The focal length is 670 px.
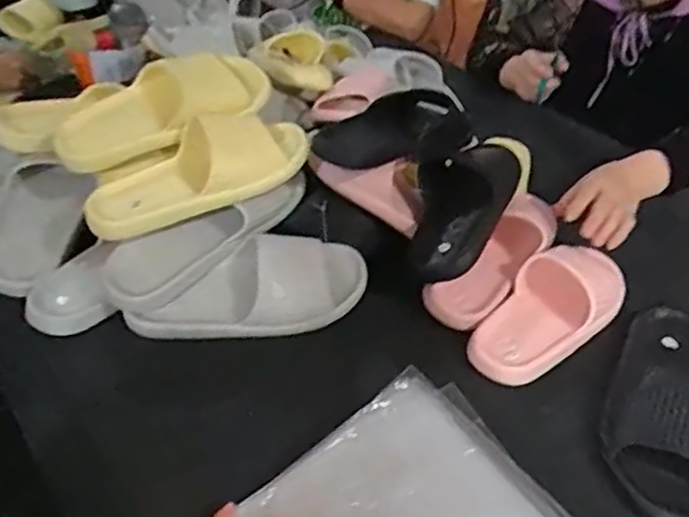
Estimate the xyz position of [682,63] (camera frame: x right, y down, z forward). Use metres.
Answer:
(0.568, -0.329, 1.121)

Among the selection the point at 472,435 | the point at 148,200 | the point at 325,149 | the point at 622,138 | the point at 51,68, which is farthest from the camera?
the point at 51,68

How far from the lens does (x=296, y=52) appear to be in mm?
1105

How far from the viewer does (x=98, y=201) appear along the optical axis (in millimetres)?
734

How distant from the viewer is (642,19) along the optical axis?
1136mm

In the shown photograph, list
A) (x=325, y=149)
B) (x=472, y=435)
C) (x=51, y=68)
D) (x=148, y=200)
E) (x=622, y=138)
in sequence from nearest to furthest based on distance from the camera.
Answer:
1. (x=472, y=435)
2. (x=148, y=200)
3. (x=325, y=149)
4. (x=622, y=138)
5. (x=51, y=68)

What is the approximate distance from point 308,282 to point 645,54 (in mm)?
792

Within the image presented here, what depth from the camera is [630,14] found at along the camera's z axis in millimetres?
1157

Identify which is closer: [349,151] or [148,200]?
[148,200]

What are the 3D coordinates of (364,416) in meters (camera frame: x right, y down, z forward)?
(0.017, 0.139, 0.585)

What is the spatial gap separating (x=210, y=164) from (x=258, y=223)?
0.275ft

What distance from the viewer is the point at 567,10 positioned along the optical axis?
4.029 feet

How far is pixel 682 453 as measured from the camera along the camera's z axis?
59.3cm

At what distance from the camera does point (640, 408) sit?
2.053ft

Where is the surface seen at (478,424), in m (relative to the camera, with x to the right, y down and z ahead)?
(0.122, 0.150, 0.603)

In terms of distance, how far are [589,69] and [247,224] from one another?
0.873 m

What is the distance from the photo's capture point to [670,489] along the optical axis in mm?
591

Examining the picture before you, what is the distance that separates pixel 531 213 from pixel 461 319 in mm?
199

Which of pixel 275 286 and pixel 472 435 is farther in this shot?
pixel 275 286

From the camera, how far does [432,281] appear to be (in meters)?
0.741

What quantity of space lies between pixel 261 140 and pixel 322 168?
0.280 feet

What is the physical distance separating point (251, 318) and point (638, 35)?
0.870 metres

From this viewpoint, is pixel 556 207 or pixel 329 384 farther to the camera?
pixel 556 207
